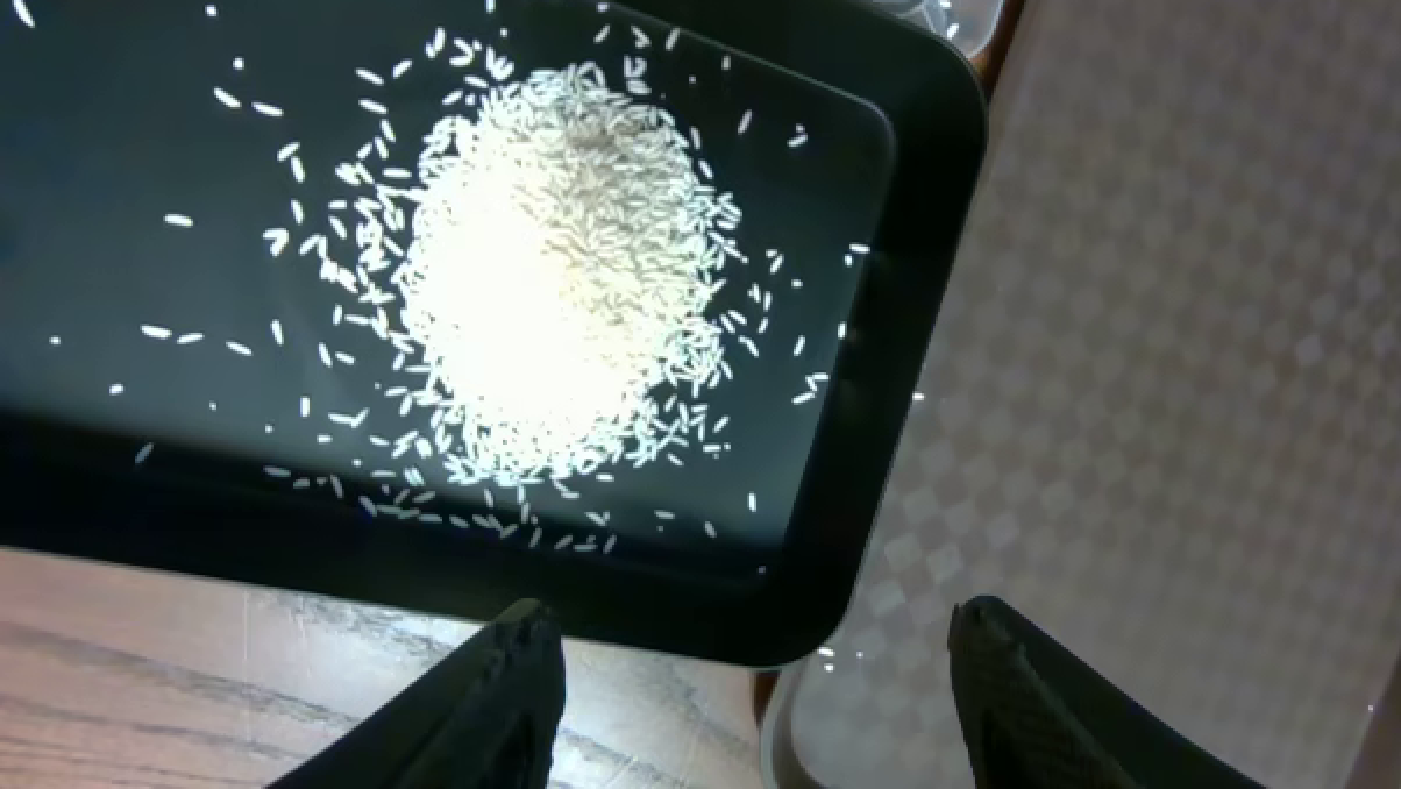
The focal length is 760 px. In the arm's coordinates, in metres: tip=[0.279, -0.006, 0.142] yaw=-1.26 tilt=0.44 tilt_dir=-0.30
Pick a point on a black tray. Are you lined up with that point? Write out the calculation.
Black tray: pixel (126, 150)
Where the gripper would land: (623, 432)
Error right in the picture ≈ -0.131 m
Error up in the picture ≈ 0.081 m
Picture right, in the arm's axes = (cos(yaw), sin(yaw)) = (cos(-1.26), sin(-1.26)) = (0.306, -0.952)
Picture up, in the arm's axes = (-sin(yaw), cos(yaw)) = (0.952, 0.306)
Move = error right * picture right + error up * picture up = -0.131 * (0.306, -0.952) + 0.081 * (0.952, 0.306) = (0.037, 0.149) m
Goal = tip + move = (0.279, -0.006) + (0.037, 0.149) = (0.316, 0.143) m
Length of the move = sqrt(0.037^2 + 0.149^2) = 0.154 m
Lined up (within 0.02 m)? 0.154 >= 0.02, so no
